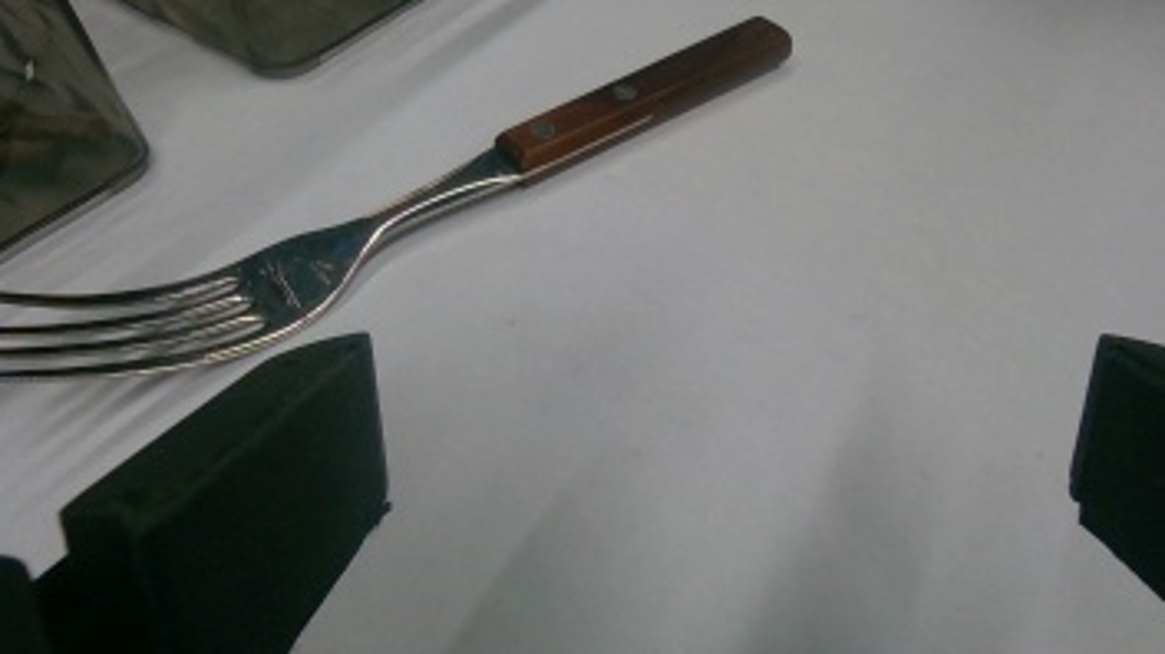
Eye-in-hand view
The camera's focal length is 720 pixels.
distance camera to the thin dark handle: 19.7 centimeters
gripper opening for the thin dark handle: 1.5 centimeters
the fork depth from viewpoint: 14.4 centimeters
